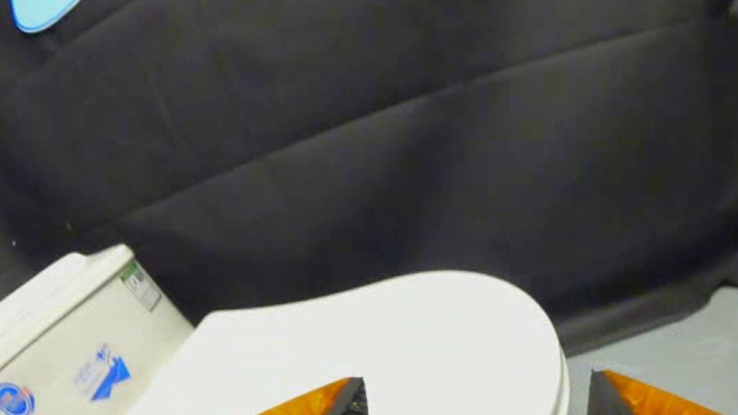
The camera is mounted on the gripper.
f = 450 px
Can you tell how far point (304, 250) is from the camera? A rough figure will do.
=> Looking through the camera, point (304, 250) is about 83cm away.
Give me the depth of point (310, 128). A rough figure will do.
=> Relative to the camera, point (310, 128) sits at a depth of 74cm.
Hey, which is nearer the camera, point (205, 145) or point (391, 328)?
=> Measured from the camera, the closer of point (205, 145) and point (391, 328) is point (391, 328).
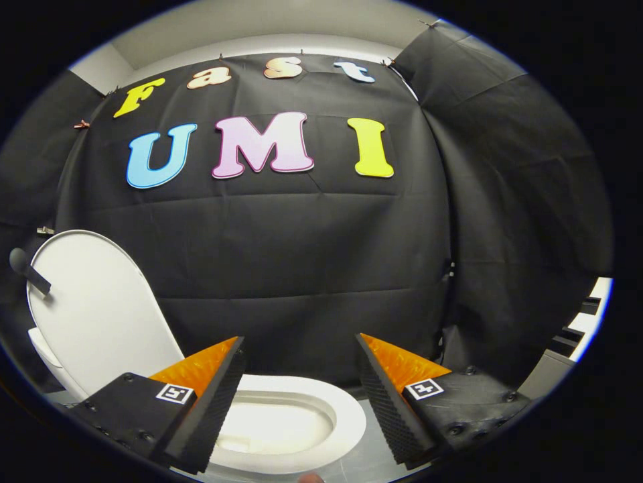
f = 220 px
Can you tell how far point (454, 135) is from the camera? A rough figure will do.
=> Looking through the camera, point (454, 135) is about 76cm away.
Give me the depth of point (232, 213). A rough figure will do.
=> Relative to the camera, point (232, 213) sits at a depth of 67cm.
Hey, which is nearer the camera, point (219, 284) or point (411, 229)?
=> Measured from the camera, the closer of point (219, 284) and point (411, 229) is point (219, 284).
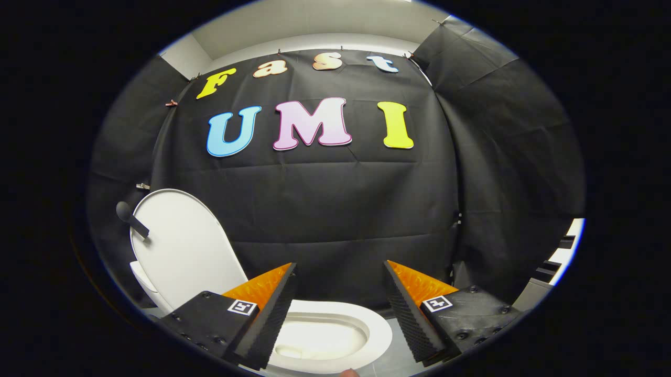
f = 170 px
Can you tell how far point (240, 112) is from the camera? A rough figure will do.
=> Looking through the camera, point (240, 112) is about 68cm away.
Give me the depth of point (458, 150). A rough figure will do.
=> Relative to the camera, point (458, 150) sits at a depth of 80cm.
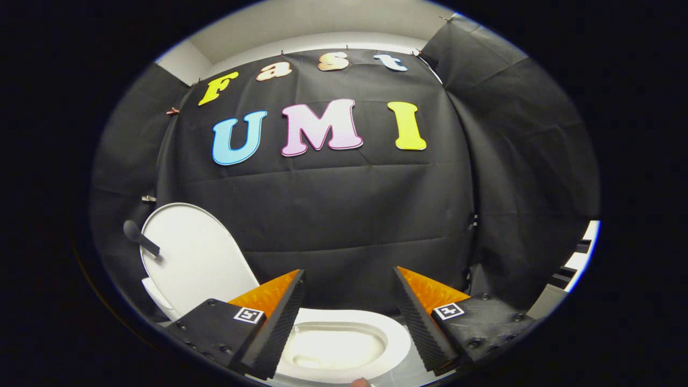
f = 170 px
Can you tell how far point (337, 105) is from the camera? A rough figure will do.
=> Looking through the camera, point (337, 105) is about 74cm away.
Give me the depth of point (272, 148). A rough figure will do.
=> Relative to the camera, point (272, 148) sits at a depth of 70cm.
